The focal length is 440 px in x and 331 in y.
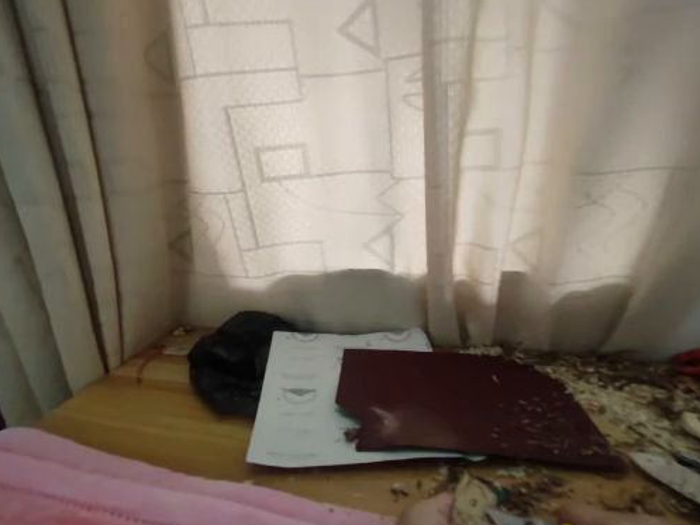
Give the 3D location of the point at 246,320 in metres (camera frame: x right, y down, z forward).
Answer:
(-0.168, 0.123, 0.704)

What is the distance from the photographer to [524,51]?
0.469 meters

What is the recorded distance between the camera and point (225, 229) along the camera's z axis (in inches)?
23.72

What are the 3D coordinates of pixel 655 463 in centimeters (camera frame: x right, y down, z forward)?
(27.4, 24.1, 44.4)

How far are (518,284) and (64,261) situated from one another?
0.583 meters

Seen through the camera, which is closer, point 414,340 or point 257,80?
point 257,80

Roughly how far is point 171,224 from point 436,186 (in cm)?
41.2

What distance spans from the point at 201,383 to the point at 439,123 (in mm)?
493

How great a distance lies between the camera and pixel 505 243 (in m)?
0.576

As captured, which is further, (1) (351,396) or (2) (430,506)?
(1) (351,396)

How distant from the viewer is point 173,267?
70.5 centimetres

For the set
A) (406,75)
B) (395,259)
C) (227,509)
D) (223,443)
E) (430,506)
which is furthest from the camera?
(395,259)

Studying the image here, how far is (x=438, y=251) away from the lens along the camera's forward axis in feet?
1.843

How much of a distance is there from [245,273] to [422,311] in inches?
10.60

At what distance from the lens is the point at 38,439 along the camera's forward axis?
0.465 m

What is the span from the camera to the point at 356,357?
634mm

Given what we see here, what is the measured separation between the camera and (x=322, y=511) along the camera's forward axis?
375 millimetres

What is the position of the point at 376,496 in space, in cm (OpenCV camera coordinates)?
(2.1, 27.5, 40.7)

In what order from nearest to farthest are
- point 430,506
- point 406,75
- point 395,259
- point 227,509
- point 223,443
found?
point 430,506
point 227,509
point 223,443
point 406,75
point 395,259

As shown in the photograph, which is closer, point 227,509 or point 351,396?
point 227,509

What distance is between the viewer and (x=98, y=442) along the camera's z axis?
462 millimetres

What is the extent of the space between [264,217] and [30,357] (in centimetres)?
45.5

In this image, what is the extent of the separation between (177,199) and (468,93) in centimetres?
44.7
